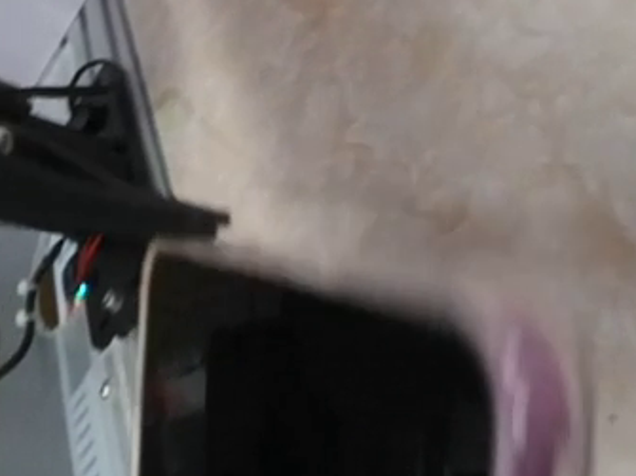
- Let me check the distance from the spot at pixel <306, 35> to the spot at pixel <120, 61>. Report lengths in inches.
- Around 8.5 inches.
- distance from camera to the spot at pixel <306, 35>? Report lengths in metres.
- Maybe 0.448 metres.
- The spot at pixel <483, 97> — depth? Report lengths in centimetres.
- Around 34.0 centimetres.
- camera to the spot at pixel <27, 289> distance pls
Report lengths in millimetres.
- It's roughly 621 millimetres from the lens.
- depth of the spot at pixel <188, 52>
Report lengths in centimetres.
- I'd estimate 54.5 centimetres.
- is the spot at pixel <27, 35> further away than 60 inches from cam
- no
